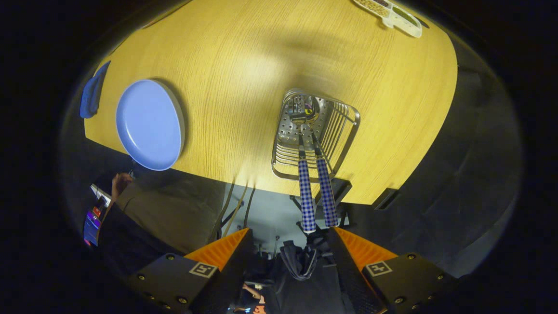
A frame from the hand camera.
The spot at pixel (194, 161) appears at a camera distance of 313 millimetres.
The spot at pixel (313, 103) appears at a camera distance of 238 millimetres.
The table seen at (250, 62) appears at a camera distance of 196 millimetres.
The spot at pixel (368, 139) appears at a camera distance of 268 millimetres.
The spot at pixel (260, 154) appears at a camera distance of 297 millimetres.
